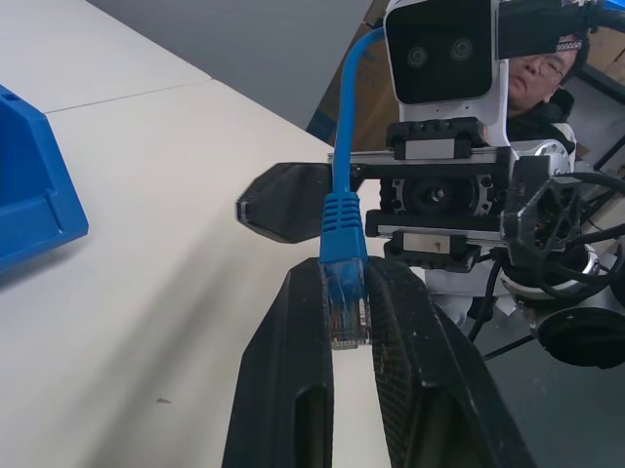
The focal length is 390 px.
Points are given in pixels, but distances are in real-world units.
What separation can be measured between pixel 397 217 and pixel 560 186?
5.9 cm

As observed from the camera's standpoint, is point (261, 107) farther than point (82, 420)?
Yes

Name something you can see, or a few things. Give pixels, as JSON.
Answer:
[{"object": "person", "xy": [542, 68]}]

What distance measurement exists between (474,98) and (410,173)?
4.0cm

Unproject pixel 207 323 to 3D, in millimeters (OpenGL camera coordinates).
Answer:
(-66, -56, -243)

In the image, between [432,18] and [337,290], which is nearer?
[337,290]

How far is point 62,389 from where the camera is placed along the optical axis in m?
0.18

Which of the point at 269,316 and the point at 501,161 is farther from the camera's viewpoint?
the point at 501,161

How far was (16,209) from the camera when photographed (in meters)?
0.19

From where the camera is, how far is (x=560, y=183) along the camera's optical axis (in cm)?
13.9

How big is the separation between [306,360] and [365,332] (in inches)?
1.20

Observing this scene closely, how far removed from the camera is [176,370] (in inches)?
8.28

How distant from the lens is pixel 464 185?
5.86 inches

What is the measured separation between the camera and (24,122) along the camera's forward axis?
7.82 inches

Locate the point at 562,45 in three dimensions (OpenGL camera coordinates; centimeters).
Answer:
(9.4, 7.2, -14.2)

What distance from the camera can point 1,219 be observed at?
0.18 meters

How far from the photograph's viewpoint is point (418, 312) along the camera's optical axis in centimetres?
7.0

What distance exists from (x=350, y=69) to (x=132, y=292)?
179 mm
